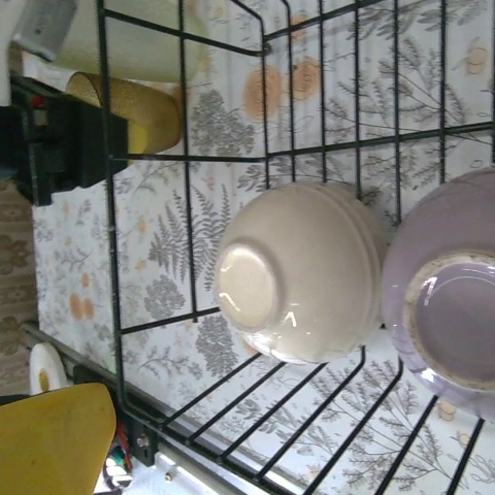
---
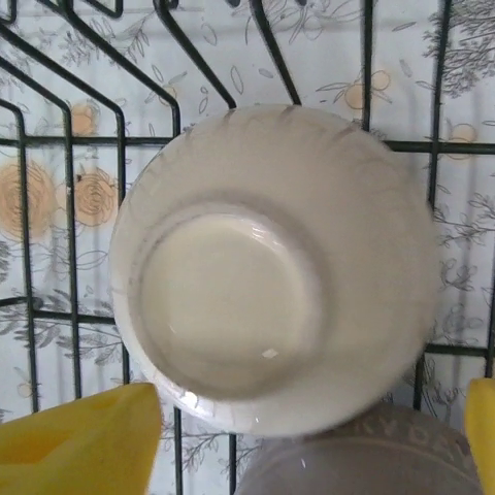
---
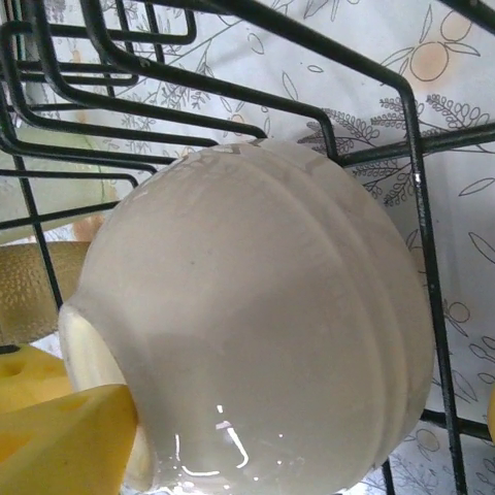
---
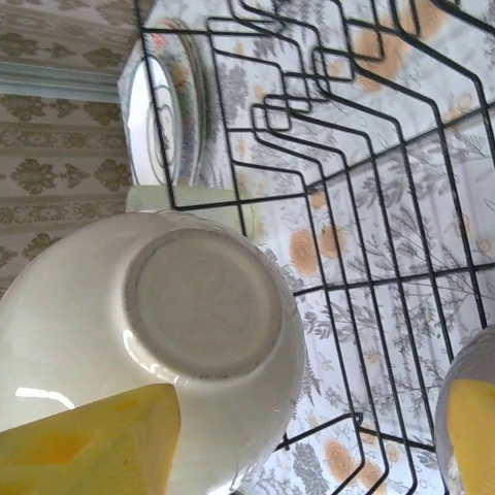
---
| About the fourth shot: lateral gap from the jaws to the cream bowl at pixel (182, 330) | Left: 3.4 cm |
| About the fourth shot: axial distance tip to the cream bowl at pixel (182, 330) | 1.7 cm |
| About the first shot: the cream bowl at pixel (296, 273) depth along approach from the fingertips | 10.3 cm |
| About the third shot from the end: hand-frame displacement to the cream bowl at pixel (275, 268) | Left: 0.9 cm, up: 2.8 cm, forward: 1.3 cm |
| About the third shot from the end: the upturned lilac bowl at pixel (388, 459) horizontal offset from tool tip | Right: 2.5 cm |
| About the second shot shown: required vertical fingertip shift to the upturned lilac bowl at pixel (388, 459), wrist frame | Down: 4.4 cm |
